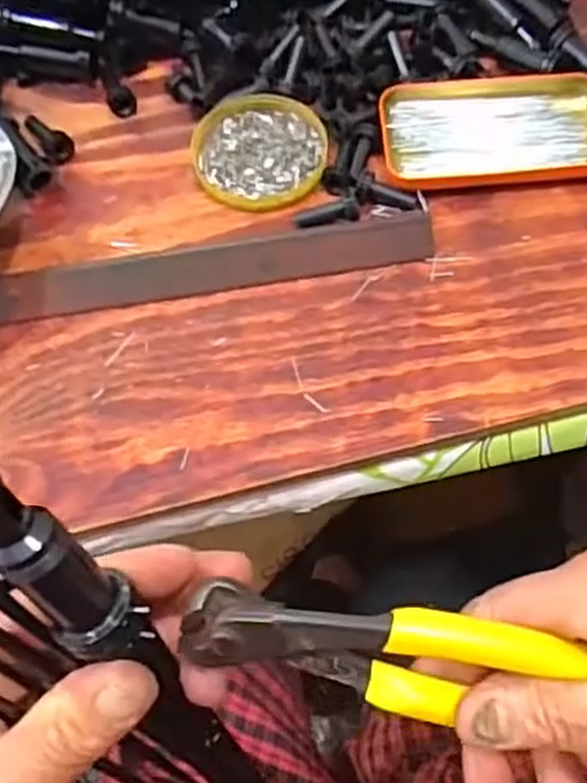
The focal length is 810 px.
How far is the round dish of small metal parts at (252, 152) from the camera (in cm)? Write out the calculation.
Edges: (190, 151), (329, 151)
Real size ≈ 8.8 cm
Apparent size = 329 − 190 = 139 px
Depth = focal length × real size / apparent size = 810 × 8.8 / 139 = 51.3 cm
